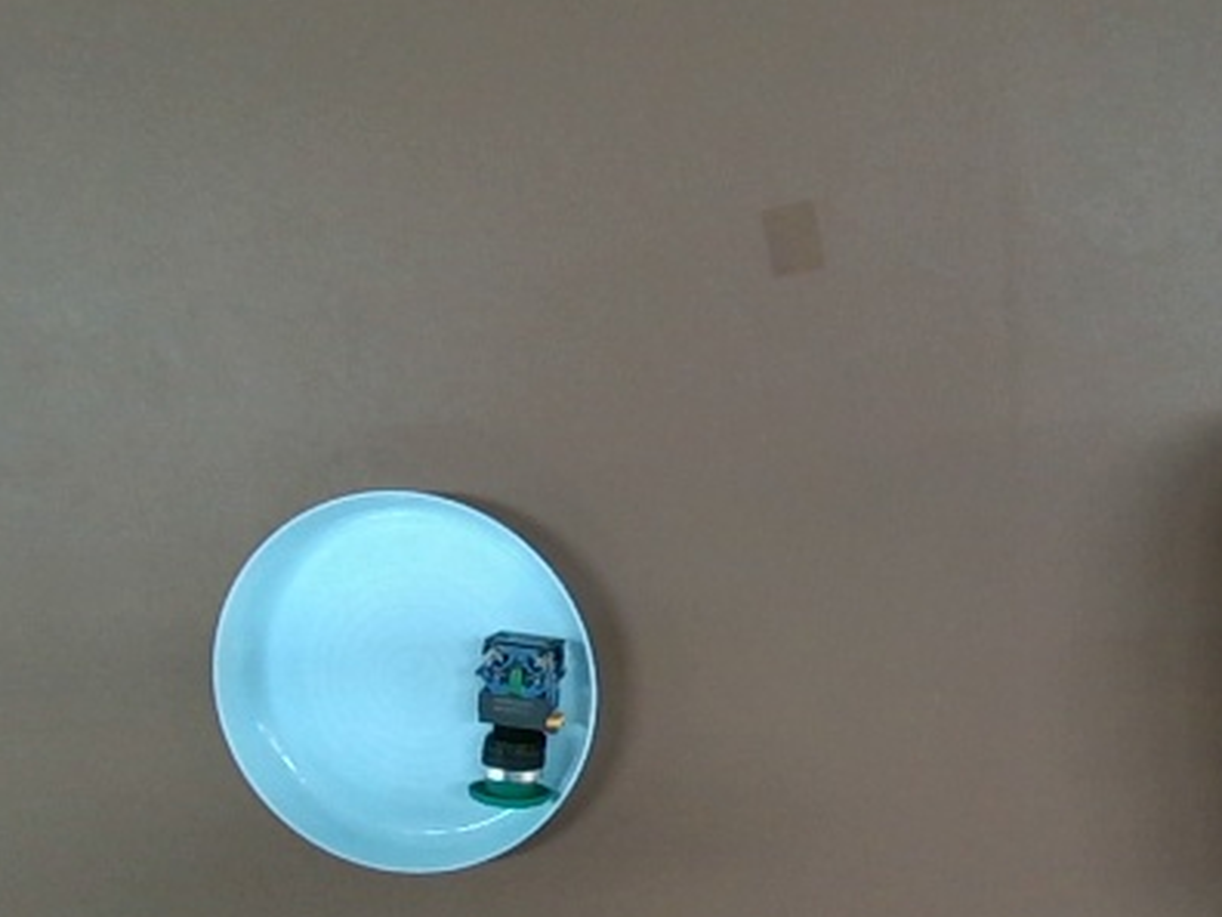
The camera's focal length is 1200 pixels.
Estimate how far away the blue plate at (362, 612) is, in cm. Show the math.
True span: about 18.6 cm
Opposite edges: (265, 543), (544, 822)
Apparent span = sqrt((544 - 265)^2 + (822 - 543)^2) = 395 px
Depth = focal length * true span / apparent span = 1200 * 18.6 / 395 = 56.5 cm
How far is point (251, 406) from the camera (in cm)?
56.3
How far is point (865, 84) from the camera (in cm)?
52.2
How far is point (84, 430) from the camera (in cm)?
57.1
